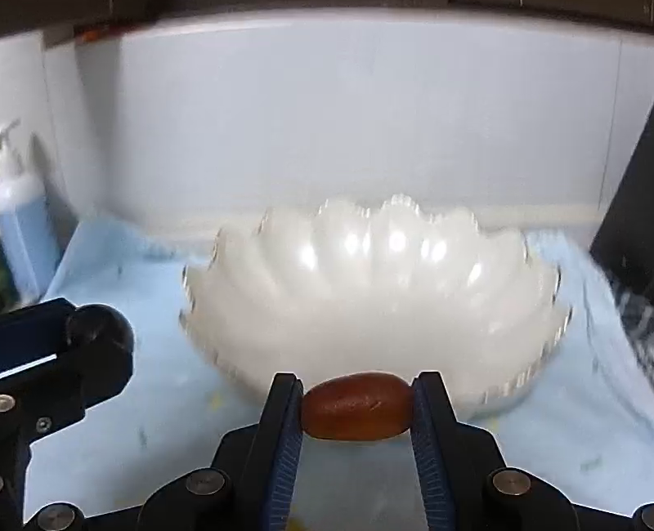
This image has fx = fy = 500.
**Estimate how far from the lens pixel (271, 436) is. Use cm.**
Maybe 9.4 cm.

**which one is more distant pixel (73, 334) or pixel (432, 139)**
That's pixel (432, 139).

**Range to pixel (100, 217) (cm)?**
The camera is 47.8 cm from pixel (100, 217).

